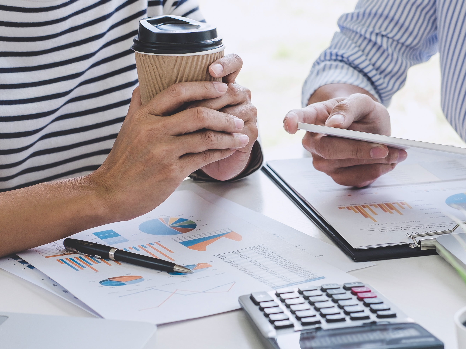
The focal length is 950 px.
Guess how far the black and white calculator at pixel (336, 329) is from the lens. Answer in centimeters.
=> Depth: 66.6 centimeters.
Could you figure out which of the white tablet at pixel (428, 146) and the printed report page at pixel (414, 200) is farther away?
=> Looks like the printed report page.
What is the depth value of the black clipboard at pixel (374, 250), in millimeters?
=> The black clipboard at pixel (374, 250) sits about 826 millimeters away.
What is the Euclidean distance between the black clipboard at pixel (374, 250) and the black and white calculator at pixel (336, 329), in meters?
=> Best guess: 0.174 meters.
